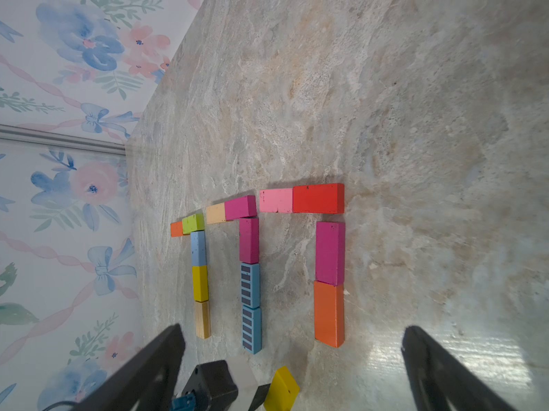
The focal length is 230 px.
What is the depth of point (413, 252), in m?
0.209
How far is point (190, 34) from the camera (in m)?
0.489
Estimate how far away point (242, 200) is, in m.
0.347
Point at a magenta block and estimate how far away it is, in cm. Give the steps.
Pixel: (330, 253)
Edge pixels: (315, 253), (344, 254)
Apparent size = √((344 − 315)² + (254 − 253)²) = 29 px
Actual size ≈ 3.2 cm
Distance = focal length × actual size ÷ apparent size = 230 × 3.2 ÷ 29 = 25.4 cm
